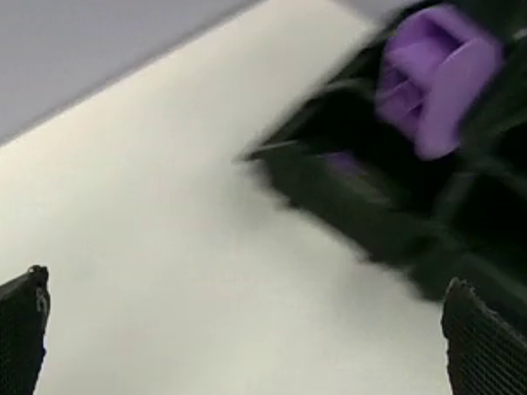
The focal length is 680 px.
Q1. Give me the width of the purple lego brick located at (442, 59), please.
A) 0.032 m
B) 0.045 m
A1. B)

